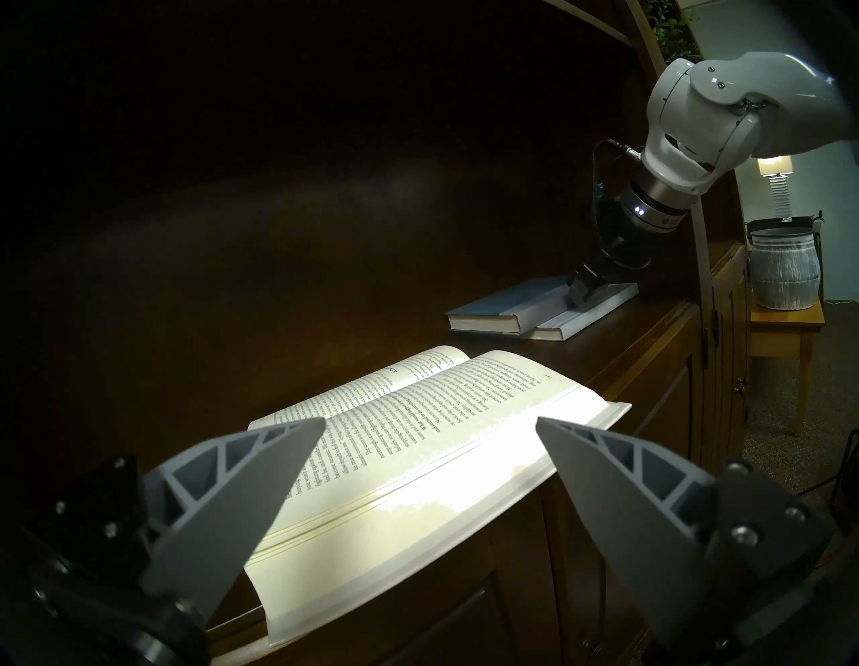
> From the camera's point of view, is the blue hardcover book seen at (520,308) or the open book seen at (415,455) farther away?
the blue hardcover book
